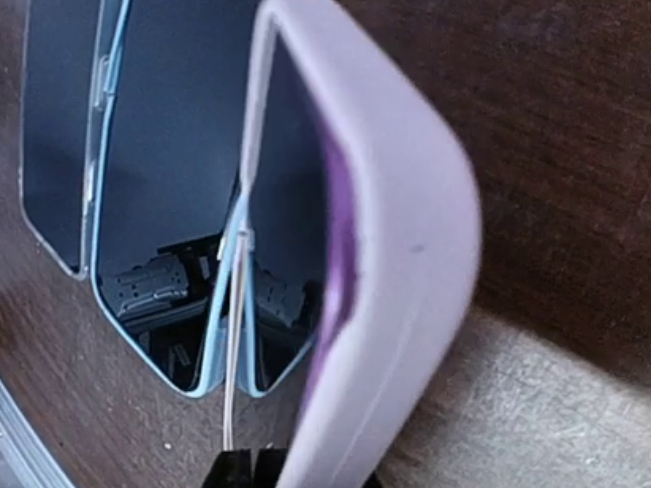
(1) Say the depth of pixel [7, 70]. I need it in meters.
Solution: 0.256 meters
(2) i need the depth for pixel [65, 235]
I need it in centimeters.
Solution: 22.0 centimeters
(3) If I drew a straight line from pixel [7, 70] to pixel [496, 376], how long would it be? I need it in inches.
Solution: 11.4 inches
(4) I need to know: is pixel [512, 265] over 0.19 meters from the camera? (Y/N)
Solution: N
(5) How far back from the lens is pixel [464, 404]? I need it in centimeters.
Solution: 12.9 centimeters
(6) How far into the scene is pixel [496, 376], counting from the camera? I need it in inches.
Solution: 4.8 inches
